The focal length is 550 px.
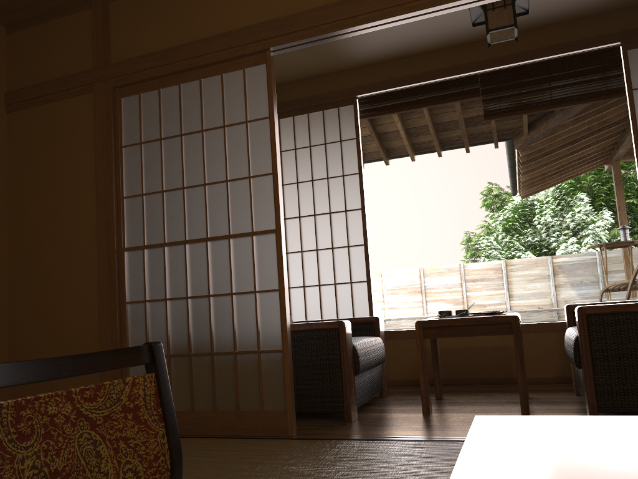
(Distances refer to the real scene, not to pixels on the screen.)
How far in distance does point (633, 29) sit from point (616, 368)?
100 inches

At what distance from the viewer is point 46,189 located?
3279mm

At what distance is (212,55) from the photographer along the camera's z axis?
2939mm

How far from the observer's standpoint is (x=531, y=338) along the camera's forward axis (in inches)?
151

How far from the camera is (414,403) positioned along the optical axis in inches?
131

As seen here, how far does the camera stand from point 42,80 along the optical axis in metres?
3.36

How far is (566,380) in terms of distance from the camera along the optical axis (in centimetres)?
374

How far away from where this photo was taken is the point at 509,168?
23.2 feet

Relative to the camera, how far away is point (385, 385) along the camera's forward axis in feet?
11.9

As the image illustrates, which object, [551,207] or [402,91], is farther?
[551,207]

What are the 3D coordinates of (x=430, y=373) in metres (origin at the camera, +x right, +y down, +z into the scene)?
(0.82, 0.91, 4.06)

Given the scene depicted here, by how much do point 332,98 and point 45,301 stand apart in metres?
2.62

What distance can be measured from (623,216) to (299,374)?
659 cm

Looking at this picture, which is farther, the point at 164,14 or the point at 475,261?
the point at 475,261

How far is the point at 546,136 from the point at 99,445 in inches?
224

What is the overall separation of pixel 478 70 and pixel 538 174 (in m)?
3.70

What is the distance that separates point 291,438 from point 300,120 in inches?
310

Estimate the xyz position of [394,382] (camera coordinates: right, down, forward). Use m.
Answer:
(0.57, 0.99, 4.15)

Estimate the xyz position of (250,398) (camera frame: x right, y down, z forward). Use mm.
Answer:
(-701, 1509, 5626)

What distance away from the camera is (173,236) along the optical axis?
21.3 feet

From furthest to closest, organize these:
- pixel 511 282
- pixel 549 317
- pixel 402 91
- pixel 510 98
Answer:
1. pixel 511 282
2. pixel 549 317
3. pixel 402 91
4. pixel 510 98

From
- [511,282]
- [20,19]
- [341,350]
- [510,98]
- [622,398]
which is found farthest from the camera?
[511,282]

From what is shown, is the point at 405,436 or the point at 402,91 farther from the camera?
the point at 402,91
